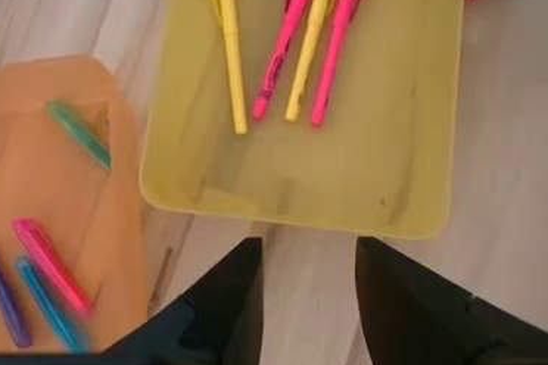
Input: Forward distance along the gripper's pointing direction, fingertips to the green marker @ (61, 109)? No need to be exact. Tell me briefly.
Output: 26 centimetres ahead.
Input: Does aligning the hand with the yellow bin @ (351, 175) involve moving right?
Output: Yes
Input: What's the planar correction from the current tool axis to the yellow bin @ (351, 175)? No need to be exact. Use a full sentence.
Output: It's 5 centimetres right and 6 centimetres down in the gripper's frame.
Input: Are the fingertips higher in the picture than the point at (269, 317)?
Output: Yes.
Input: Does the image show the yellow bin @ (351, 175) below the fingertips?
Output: No.
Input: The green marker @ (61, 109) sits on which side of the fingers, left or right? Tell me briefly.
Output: Left.
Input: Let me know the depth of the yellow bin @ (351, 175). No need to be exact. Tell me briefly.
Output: 35 centimetres from the camera.
